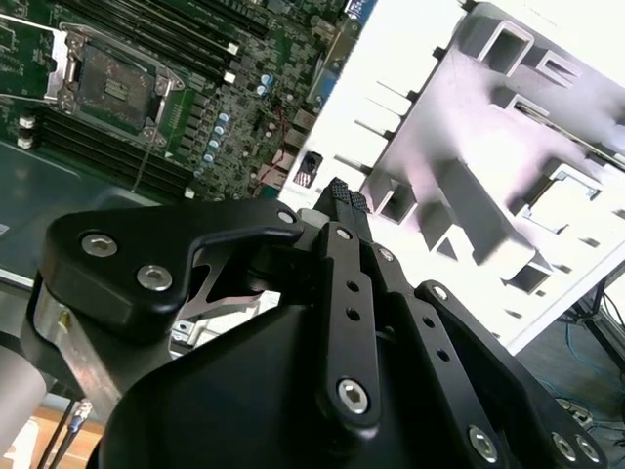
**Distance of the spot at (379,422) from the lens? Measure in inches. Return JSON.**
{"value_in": 2.4}

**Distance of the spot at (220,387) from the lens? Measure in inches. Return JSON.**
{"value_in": 2.4}

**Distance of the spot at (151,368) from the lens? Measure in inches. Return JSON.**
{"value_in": 2.7}

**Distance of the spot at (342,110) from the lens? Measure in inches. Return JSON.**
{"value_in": 7.2}

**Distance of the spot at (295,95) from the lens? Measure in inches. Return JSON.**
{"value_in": 12.8}

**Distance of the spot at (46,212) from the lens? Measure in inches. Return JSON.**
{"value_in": 12.1}

